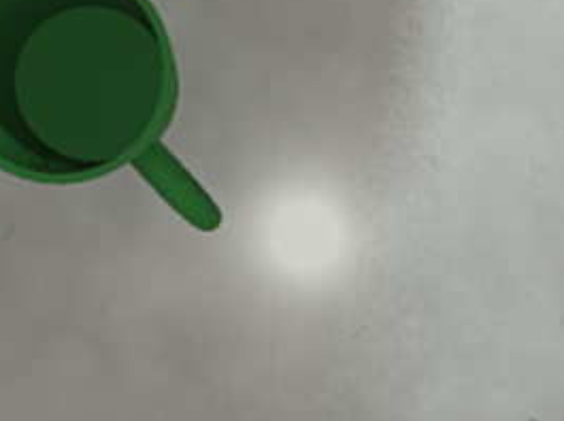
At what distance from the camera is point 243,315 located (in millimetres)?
398

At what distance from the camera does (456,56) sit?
1.301ft

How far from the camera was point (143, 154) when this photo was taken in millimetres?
294

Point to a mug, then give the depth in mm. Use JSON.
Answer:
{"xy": [64, 75], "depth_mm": 378}

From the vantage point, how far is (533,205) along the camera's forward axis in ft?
1.331

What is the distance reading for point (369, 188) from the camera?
39.8 cm
